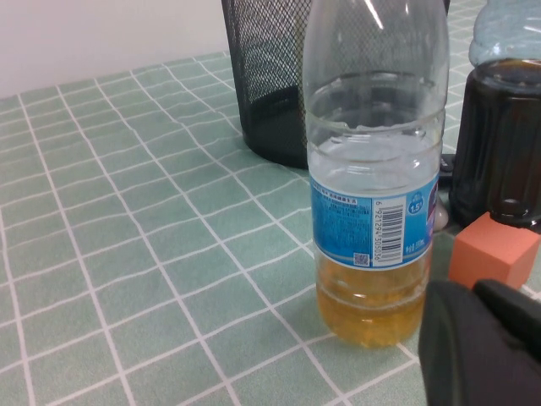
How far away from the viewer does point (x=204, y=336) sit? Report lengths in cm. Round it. roughly 31 cm
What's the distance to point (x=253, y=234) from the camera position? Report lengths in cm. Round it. roughly 39 cm
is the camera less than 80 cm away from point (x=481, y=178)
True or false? true
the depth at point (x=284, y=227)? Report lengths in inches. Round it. roughly 16 in
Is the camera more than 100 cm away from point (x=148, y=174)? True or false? false
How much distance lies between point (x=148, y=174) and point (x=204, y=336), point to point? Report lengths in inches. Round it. roughly 8 in
